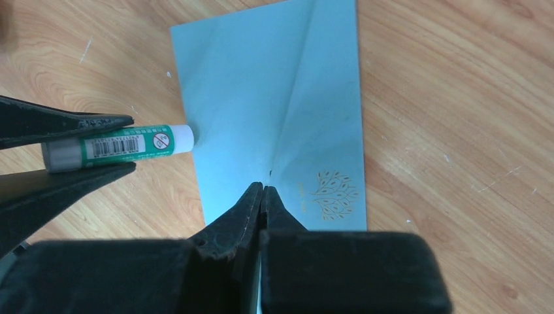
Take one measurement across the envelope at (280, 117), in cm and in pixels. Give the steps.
Real span: about 10.9 cm
Opposite edges: (187, 122), (360, 113)
Span in pixels = sqrt((360 - 187)^2 + (122 - 113)^2) = 173 px
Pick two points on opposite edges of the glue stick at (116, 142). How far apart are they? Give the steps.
Real span: about 1.6 cm
Opposite edges: (115, 130), (120, 162)
Span in pixels = sqrt((120 - 115)^2 + (162 - 130)^2) = 32 px
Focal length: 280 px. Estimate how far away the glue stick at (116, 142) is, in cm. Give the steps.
Depth = focal length * real span / span in pixels = 280 * 1.6 / 32 = 14.0 cm
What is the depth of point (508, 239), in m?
0.145
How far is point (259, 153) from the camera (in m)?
0.175
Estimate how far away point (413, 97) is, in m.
0.143
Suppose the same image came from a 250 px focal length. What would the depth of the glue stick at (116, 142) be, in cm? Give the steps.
Depth = focal length * real span / span in pixels = 250 * 1.6 / 32 = 12.5 cm
